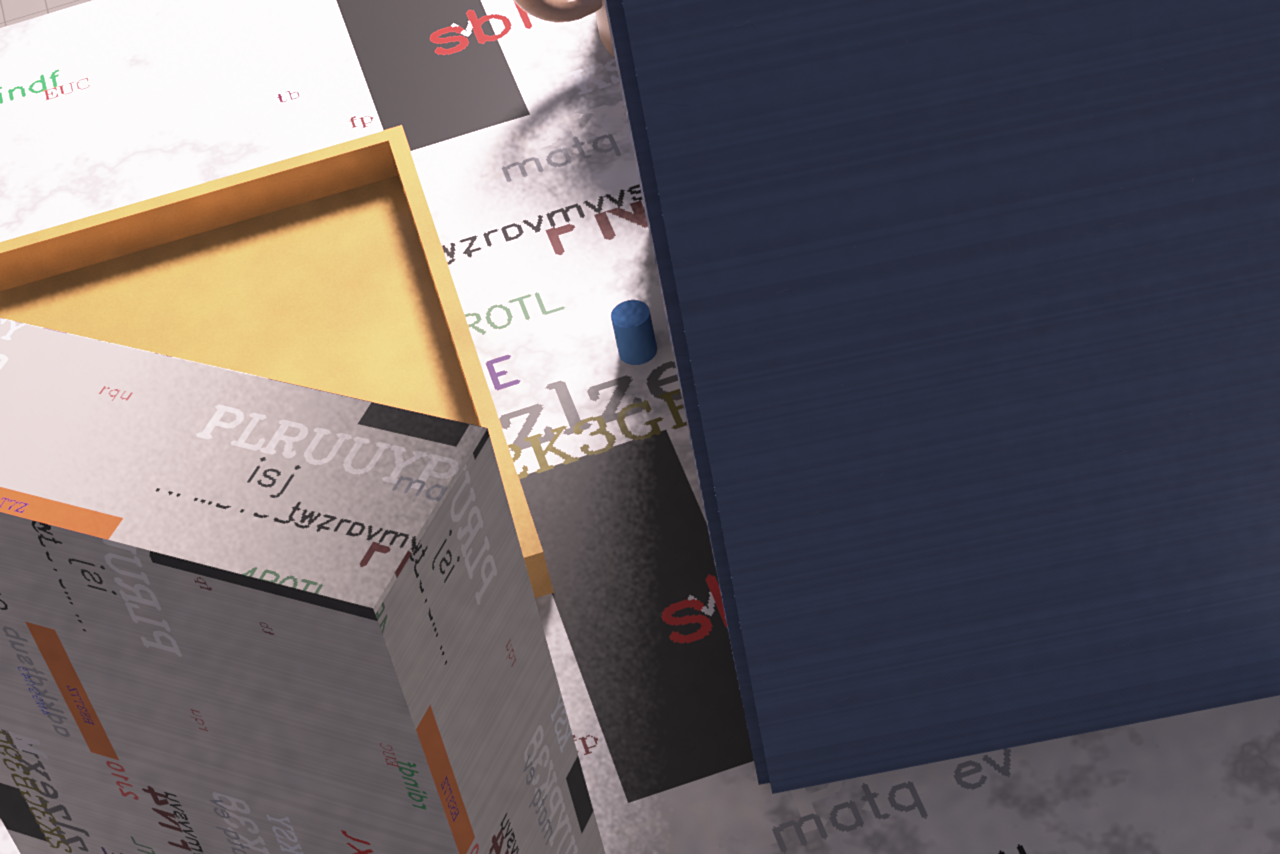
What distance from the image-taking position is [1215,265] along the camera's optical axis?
2.163 ft

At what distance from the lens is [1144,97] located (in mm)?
616

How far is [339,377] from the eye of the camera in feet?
3.092

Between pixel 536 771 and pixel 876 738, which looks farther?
pixel 876 738

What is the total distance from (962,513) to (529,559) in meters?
0.183

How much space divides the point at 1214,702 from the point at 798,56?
0.961 ft

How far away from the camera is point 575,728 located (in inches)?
32.43

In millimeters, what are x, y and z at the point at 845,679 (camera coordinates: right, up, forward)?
(60, -73, 760)

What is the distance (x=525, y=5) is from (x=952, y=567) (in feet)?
1.228

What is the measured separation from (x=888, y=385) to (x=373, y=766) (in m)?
0.163

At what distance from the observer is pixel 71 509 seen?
24.60 inches

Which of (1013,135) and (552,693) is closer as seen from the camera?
(1013,135)

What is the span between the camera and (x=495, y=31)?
1.071 metres

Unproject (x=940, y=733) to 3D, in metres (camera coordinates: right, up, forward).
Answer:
(0.090, -0.092, 0.785)

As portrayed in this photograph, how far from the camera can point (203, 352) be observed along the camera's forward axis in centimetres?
96.2

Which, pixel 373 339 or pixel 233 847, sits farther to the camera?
pixel 373 339

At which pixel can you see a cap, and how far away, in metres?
[634, 332], 0.917 metres

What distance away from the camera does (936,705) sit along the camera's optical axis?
775 mm
